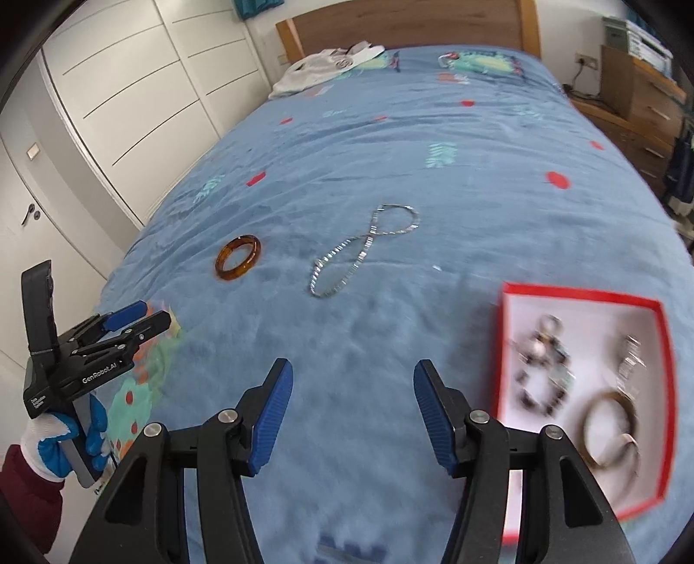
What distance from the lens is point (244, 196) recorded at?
439mm

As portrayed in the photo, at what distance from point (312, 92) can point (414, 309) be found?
1.106m

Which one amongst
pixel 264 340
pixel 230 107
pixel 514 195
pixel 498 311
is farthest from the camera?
pixel 230 107

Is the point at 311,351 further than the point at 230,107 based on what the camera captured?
No

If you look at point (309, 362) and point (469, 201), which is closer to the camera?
point (309, 362)

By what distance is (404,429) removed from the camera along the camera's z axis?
18.8 centimetres

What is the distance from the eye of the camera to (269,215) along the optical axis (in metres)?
0.385

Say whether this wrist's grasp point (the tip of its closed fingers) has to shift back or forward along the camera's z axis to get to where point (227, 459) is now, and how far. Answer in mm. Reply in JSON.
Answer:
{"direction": "back", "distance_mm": 75}

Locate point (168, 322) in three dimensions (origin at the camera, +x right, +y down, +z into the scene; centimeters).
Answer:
(-17.4, 2.6, 20.8)

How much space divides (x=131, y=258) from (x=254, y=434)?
772 millimetres

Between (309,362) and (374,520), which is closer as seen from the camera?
(374,520)

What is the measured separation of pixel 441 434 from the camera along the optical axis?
7.4 centimetres

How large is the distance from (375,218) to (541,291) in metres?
0.210

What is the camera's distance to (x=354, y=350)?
9.34 inches

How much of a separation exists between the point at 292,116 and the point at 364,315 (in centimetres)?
79.9

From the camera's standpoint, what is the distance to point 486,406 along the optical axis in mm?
179

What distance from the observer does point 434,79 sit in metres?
0.696

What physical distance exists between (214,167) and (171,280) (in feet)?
1.445

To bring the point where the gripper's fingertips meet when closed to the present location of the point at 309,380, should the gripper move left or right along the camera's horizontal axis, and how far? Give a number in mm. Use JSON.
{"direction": "left", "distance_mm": 41}

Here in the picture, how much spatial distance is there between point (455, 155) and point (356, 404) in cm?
40.1

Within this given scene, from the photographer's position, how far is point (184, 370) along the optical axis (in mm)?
280

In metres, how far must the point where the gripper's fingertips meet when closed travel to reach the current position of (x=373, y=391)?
0.094

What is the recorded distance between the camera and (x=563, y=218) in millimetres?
256

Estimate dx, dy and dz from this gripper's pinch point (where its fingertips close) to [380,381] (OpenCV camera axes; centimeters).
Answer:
(2.2, 3.5, 8.6)

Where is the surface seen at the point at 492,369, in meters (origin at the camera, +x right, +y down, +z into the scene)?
(0.114, 0.061, 0.193)

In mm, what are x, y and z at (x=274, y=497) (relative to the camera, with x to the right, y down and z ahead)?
(-70, 179, 179)

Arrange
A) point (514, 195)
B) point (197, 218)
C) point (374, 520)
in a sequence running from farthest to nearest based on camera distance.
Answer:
point (197, 218)
point (514, 195)
point (374, 520)
